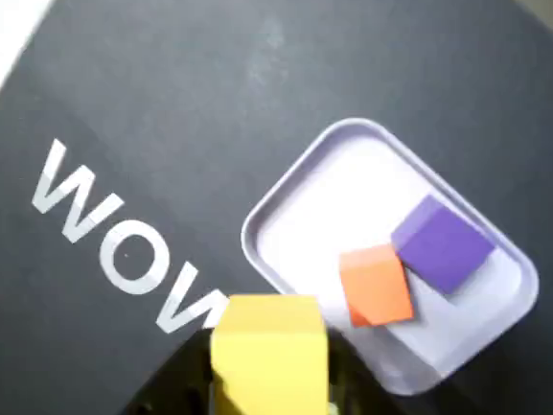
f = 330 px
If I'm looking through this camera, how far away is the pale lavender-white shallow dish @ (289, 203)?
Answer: approximately 0.165 m
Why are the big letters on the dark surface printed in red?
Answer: They're white, not red.
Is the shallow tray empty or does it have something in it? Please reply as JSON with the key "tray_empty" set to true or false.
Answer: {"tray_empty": false}
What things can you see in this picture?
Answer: Three blocks, a shallow tray, white letters, dark gripper
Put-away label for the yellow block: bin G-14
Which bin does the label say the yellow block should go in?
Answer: The label says the yellow block should go in bin G-14.
